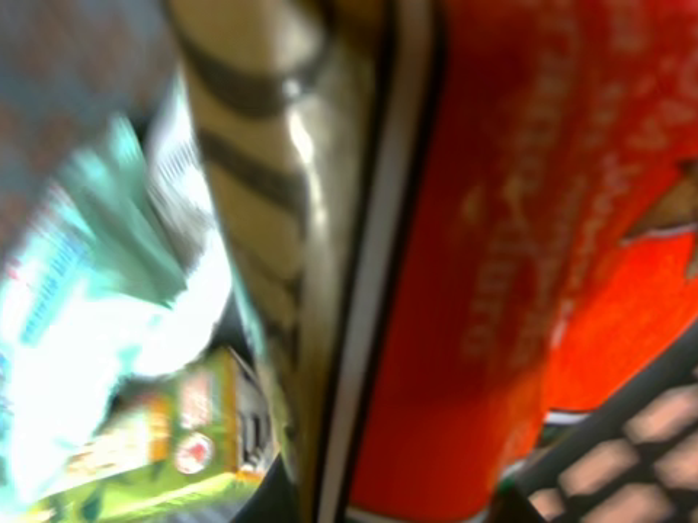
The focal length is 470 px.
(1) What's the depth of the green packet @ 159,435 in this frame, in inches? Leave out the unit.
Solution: 7.6
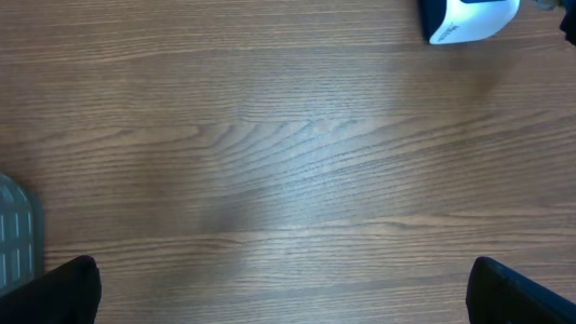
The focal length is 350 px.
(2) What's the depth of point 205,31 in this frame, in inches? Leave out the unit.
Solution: 16.0
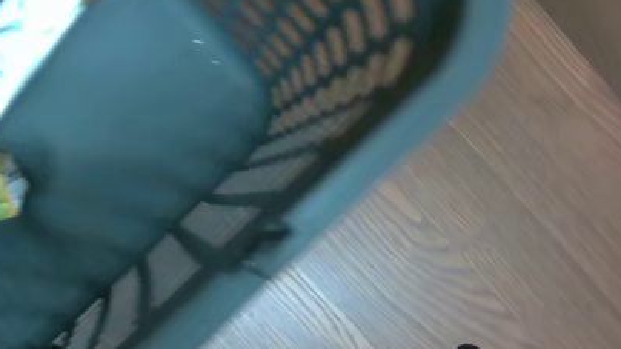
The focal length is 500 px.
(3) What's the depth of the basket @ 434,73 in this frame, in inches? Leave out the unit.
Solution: 7.8
